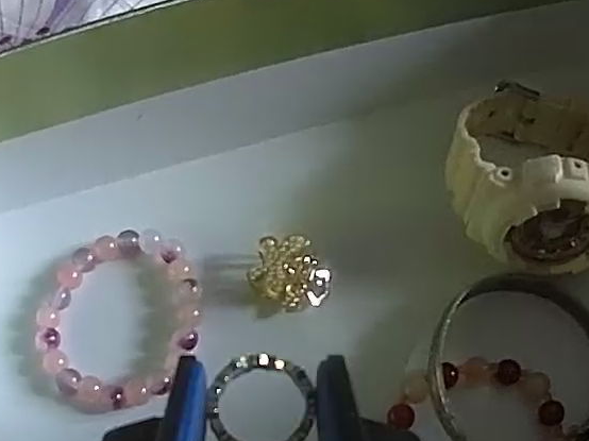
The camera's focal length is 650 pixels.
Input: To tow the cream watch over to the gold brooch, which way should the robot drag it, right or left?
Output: left
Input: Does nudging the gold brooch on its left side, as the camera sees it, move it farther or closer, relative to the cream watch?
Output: closer
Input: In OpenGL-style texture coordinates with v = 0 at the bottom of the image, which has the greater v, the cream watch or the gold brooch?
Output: the cream watch
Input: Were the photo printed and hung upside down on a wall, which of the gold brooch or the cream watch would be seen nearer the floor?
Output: the cream watch
